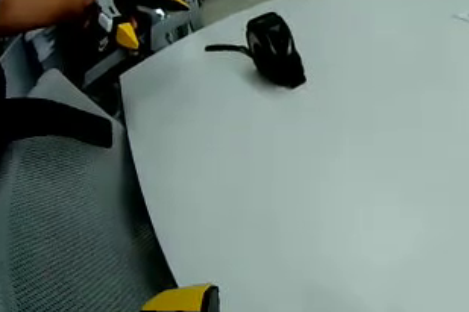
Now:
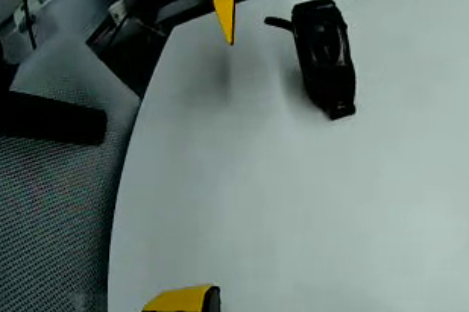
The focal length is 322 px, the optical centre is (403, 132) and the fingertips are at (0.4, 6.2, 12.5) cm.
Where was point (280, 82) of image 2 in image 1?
[241, 80]
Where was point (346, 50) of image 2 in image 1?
[292, 44]
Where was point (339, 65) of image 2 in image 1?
[289, 54]
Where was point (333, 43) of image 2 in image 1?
[285, 37]
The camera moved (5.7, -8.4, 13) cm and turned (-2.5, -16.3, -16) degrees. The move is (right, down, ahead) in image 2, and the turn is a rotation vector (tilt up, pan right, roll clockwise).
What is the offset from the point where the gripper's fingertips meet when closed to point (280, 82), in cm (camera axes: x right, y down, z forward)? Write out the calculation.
Same point in image 1: (241, 80)
Lens distortion: too large to triangulate
Depth ≈ 32.4 cm
Right of the camera ≈ -13.3 cm
Down from the camera ≈ -5.4 cm
From the fingertips = (right, down, depth) − fingertips = (-13.3, -5.4, 32.4) − (0.4, 6.2, 12.5) = (-13.7, -11.6, 19.9) cm
Between the fingers? no
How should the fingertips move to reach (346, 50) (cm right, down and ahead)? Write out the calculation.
Same point in image 1: (292, 44)
Lens distortion: too large to triangulate
Depth ≈ 27.4 cm
Right of the camera ≈ -5.0 cm
Down from the camera ≈ -7.2 cm
From the fingertips = (right, down, depth) − fingertips = (-5.0, -7.2, 27.4) − (0.4, 6.2, 12.5) = (-5.4, -13.4, 14.9) cm
Between the fingers? no
